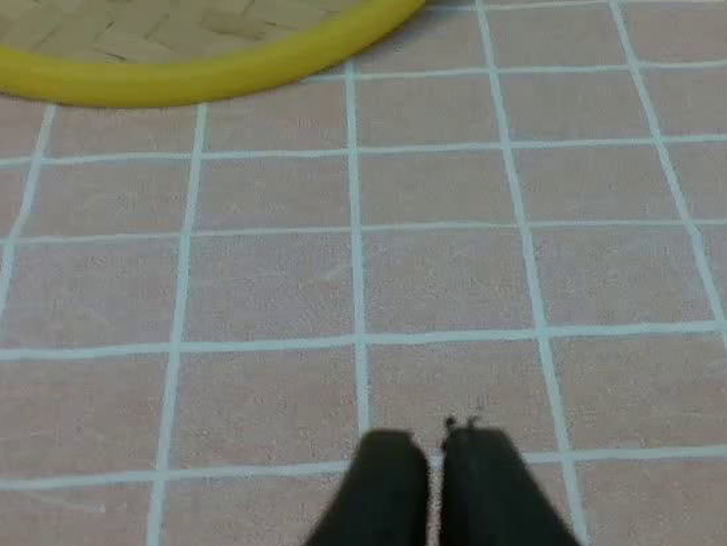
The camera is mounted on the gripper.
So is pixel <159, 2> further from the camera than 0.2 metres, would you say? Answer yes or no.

yes

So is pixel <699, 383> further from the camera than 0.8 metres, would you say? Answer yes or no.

no

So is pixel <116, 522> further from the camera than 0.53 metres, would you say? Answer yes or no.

no

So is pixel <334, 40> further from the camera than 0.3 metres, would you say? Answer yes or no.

yes

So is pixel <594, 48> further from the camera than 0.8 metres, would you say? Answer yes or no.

no

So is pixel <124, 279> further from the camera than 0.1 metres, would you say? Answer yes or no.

yes

